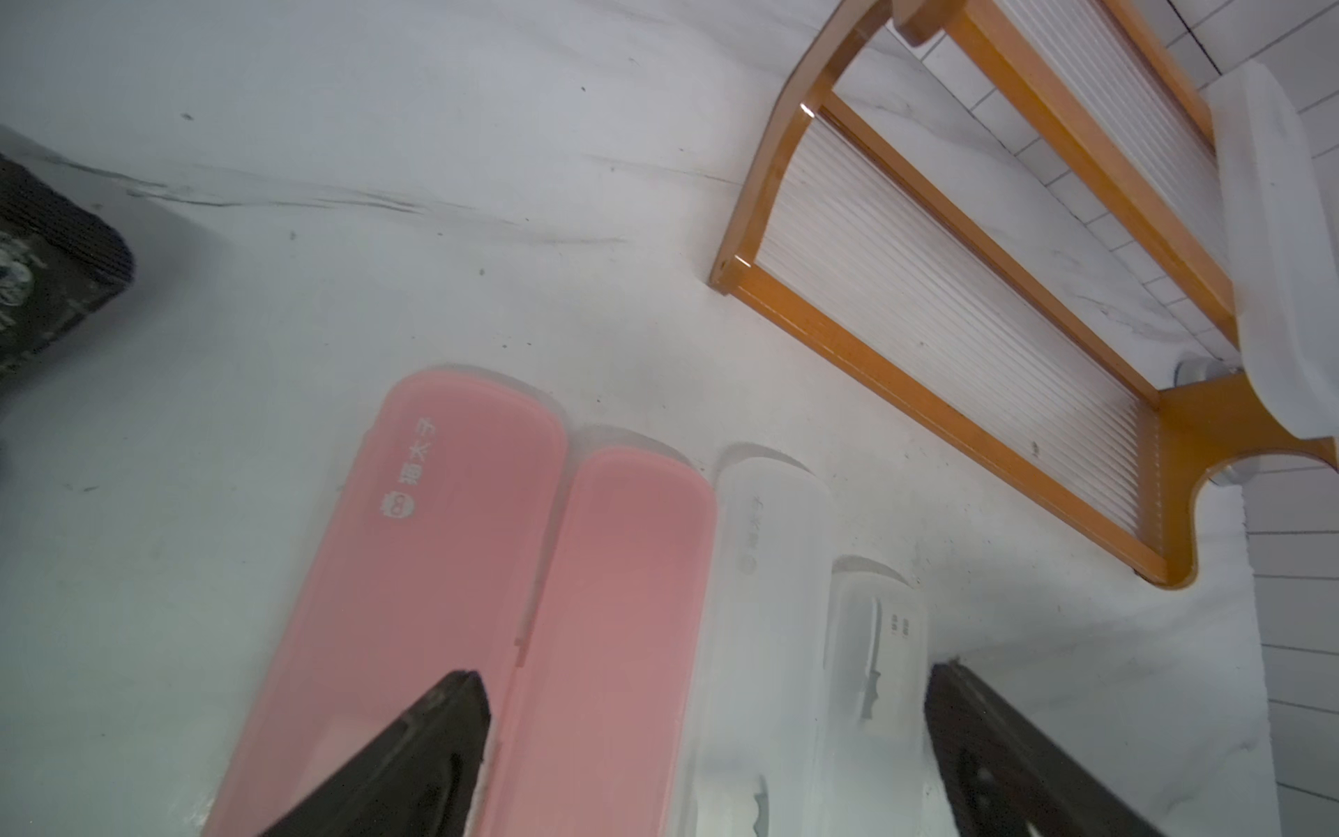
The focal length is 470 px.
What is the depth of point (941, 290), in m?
0.372
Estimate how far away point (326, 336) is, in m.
0.192
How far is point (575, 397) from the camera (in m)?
0.234
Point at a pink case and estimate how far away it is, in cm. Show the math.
Location: (420, 577)
Endpoints: (302, 590), (510, 676)
Apparent span = √((510 - 302)² + (676 - 590)²) = 225 px
Physical span ≈ 8.0 cm
Distance = focal length · physical span / apparent span = 470 · 8.0 / 225 = 16.7 cm
